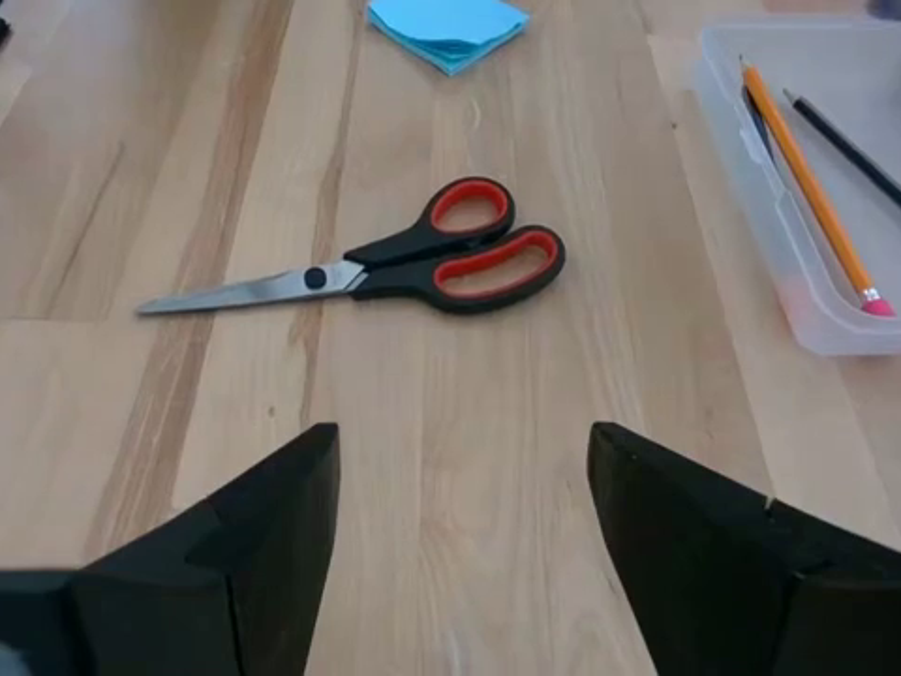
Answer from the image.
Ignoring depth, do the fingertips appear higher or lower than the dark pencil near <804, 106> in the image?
lower
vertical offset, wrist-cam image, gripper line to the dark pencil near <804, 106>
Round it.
0.06 m up
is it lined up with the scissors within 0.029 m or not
yes
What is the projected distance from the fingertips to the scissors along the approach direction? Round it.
0.18 m
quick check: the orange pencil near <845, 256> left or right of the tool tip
right
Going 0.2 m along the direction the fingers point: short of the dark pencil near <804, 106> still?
yes
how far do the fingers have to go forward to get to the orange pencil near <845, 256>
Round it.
0.19 m
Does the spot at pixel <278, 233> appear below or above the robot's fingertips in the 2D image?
above
